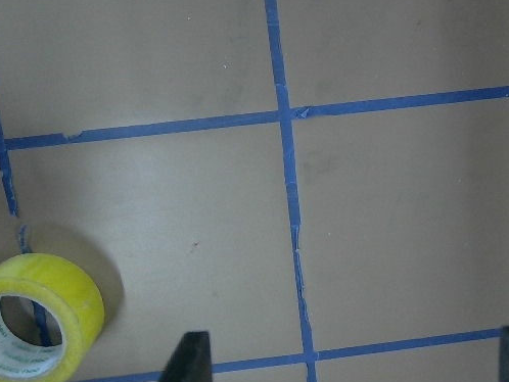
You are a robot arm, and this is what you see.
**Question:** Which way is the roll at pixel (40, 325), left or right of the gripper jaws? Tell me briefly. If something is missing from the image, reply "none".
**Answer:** The roll at pixel (40, 325)? left.

